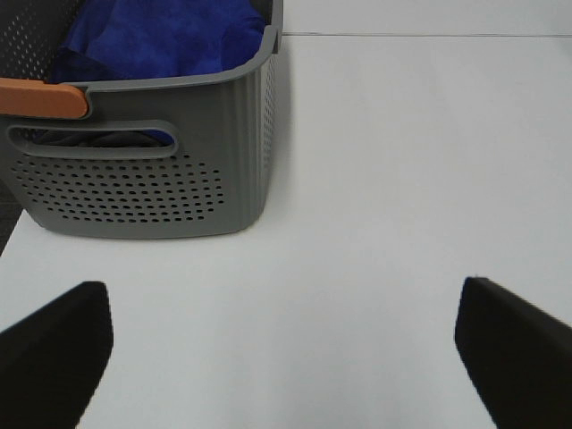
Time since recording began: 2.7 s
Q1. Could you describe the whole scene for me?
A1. A grey plastic basket with small holes sits at the upper left of a plain white surface, with crumpled blue fabric inside and an orange piece on its rim. Two dark gripper fingers reach in from the lower corners. The rest of the surface is empty.

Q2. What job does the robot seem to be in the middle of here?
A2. It may be putting cloth into a basket or taking it out, though no grasp is visible.

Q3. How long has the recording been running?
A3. 2.7 seconds

Q4. What distance is the towel at (162,37) from the camera at?
A4. It's roughly 492 mm from the lens.

Q5. farther from camera: the orange handle at (40,97) or the grey perforated basket at (153,183)?
A5. The grey perforated basket lies farther out.

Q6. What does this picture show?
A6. It shows a grey basket holding blue fabric on a white surface, seen between two dark gripper fingers.

Q7. Is the point at (304,137) in excess of 300 mm from the lens? (yes/no)
A7. Yes

